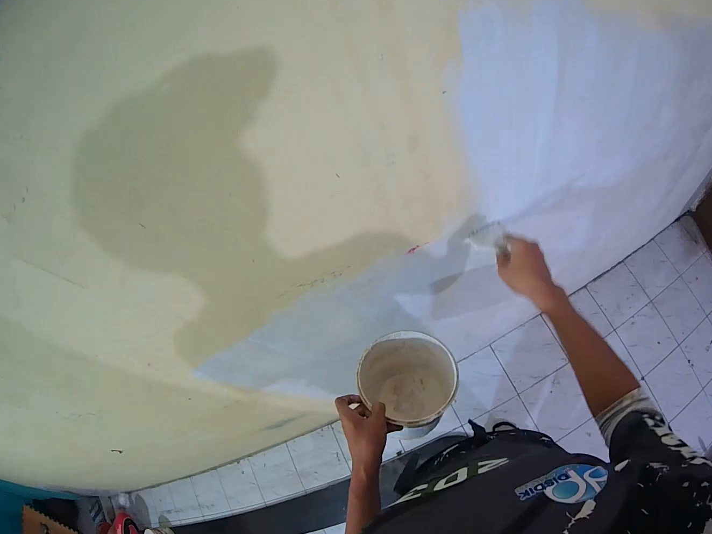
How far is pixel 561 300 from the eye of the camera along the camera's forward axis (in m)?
0.412

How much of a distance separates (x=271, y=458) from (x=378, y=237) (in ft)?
5.622

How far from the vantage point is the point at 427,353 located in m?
0.739

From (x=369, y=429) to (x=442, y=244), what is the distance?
359 millimetres

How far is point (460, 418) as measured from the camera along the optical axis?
1.352 meters

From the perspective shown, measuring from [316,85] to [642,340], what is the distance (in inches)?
69.32

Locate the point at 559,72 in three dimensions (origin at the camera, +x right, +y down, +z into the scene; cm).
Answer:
(27.0, -28.4, 34.2)

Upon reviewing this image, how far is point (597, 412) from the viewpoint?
0.335m

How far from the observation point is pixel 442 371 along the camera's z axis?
727 millimetres

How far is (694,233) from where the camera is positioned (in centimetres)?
122.4

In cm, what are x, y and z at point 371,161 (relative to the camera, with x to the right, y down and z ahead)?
(1.6, -13.1, 40.1)

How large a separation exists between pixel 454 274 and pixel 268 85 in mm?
591

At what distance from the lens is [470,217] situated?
56.9 cm

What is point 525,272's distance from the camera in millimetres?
443

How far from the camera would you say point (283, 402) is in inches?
42.63

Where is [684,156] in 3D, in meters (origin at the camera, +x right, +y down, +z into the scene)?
(1.101, -0.414, 0.664)
